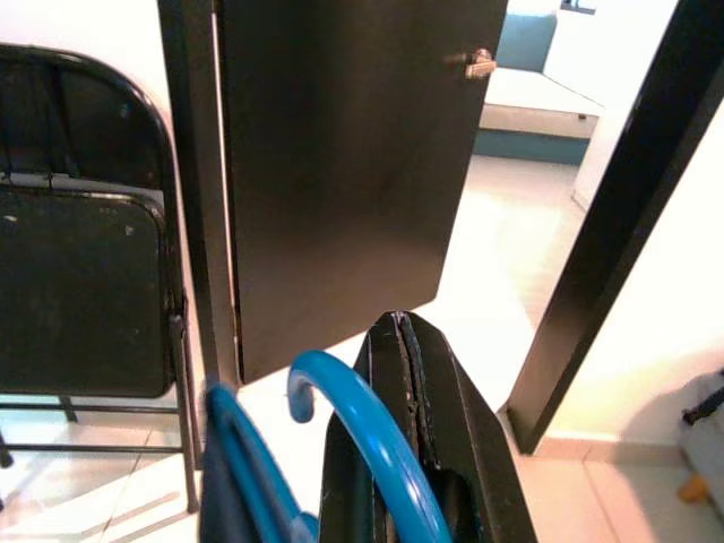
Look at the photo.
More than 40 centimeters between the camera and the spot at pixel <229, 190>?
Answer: Yes
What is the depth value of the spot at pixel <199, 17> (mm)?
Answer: 694 millimeters
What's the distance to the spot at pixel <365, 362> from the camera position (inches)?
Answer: 3.5 inches
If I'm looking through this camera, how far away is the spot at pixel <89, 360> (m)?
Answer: 0.794 meters
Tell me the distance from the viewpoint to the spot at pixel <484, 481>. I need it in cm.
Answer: 6.7 centimeters
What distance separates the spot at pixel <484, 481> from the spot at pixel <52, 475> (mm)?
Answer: 1255 millimeters
